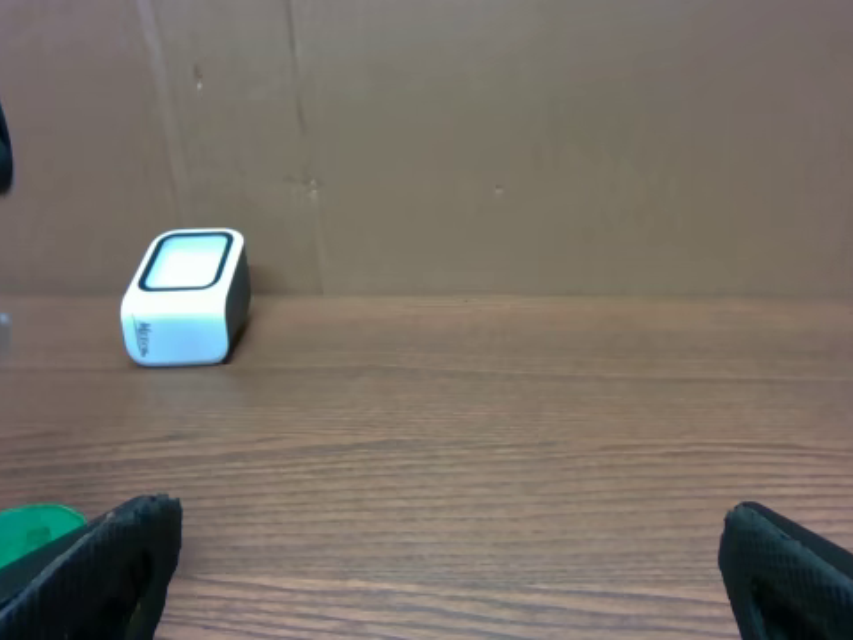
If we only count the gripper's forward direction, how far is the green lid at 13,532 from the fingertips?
Around 9.8 centimetres to go.
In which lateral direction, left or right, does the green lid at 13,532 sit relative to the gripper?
I'd say left.
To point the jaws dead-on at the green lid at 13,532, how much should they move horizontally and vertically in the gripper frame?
It's 17.4 centimetres to the left and 10.1 centimetres down.
